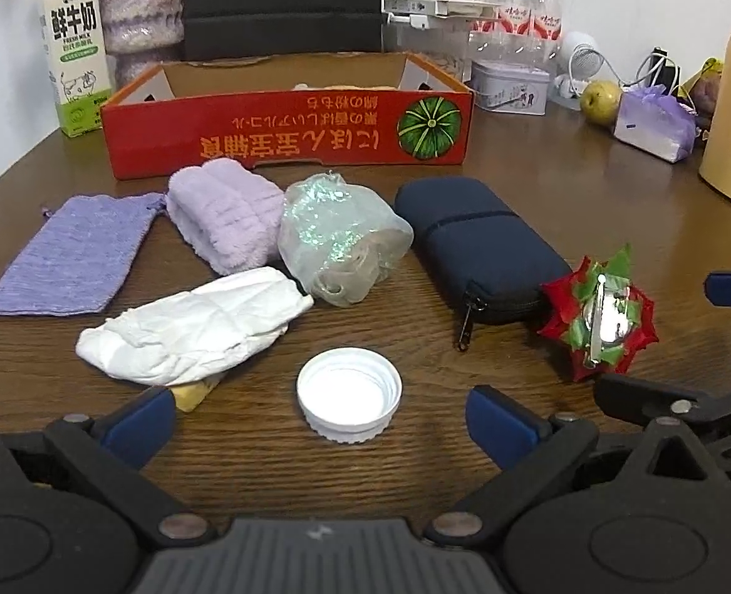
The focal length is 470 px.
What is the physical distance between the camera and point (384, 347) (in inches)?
8.74

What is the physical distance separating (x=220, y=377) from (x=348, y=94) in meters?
0.26

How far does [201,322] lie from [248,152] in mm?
222

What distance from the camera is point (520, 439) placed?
10.7cm

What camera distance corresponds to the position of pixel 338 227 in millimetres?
222

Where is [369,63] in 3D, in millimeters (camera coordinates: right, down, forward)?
(9, -293, 539)

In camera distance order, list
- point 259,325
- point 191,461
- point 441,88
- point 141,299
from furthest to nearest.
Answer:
point 441,88 → point 141,299 → point 259,325 → point 191,461

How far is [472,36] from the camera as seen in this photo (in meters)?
0.59

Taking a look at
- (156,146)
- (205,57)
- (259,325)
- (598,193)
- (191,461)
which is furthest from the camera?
(205,57)

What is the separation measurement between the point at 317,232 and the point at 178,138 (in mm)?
211

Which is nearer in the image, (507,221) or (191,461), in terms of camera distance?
(191,461)

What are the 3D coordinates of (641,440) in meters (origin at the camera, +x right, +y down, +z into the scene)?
(0.060, 0.031, 0.085)

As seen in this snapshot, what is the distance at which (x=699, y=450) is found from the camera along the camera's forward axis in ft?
0.25

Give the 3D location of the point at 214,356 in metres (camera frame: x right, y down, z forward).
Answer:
(-0.060, 0.024, 0.179)

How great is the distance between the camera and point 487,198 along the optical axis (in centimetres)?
29.7

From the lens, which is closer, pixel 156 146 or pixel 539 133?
pixel 156 146

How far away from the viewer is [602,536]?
5.5 centimetres

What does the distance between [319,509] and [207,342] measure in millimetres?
81

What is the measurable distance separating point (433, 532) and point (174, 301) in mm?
188

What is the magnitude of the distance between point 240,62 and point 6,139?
47.9 centimetres

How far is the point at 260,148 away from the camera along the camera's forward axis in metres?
0.37

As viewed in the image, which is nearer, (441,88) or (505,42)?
(441,88)

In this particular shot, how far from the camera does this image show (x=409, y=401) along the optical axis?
0.20 m
